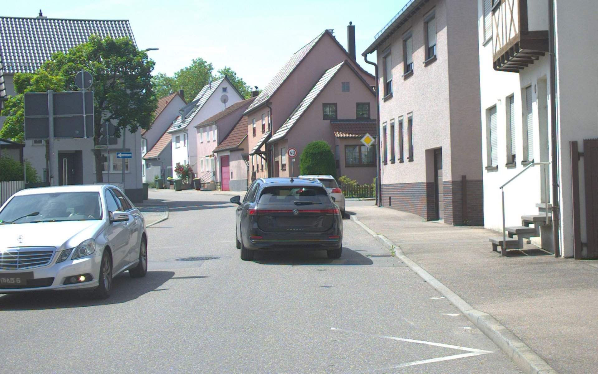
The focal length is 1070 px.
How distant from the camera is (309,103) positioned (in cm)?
7032

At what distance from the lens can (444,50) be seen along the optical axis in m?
32.3

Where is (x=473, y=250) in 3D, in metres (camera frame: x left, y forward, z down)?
(-3.20, 19.34, 1.20)

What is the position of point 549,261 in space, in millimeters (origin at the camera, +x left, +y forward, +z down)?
(-3940, 16620, 1208)

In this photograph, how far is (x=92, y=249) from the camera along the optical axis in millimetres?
13468

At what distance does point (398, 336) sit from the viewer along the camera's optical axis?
10.2 m

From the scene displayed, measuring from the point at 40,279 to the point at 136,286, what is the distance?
84.5 inches

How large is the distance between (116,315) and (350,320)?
2.72 m

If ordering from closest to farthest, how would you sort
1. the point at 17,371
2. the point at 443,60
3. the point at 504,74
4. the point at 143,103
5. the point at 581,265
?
the point at 17,371
the point at 581,265
the point at 504,74
the point at 443,60
the point at 143,103

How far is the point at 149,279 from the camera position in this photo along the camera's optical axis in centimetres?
1623

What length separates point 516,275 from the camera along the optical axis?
15007 mm

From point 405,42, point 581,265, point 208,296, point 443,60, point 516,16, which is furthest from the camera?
point 405,42

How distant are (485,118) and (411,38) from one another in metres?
8.04

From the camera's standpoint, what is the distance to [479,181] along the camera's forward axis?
2899cm

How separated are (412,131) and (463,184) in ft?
27.2

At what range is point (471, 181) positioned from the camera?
1141 inches

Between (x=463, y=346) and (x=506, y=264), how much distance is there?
7296 mm

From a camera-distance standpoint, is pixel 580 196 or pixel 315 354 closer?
pixel 315 354

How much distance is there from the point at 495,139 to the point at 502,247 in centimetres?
657

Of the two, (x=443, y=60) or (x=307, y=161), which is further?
(x=307, y=161)

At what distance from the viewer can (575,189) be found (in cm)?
1663

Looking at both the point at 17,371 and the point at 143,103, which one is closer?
the point at 17,371

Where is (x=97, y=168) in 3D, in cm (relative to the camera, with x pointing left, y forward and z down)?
(1025, 5472, -77)
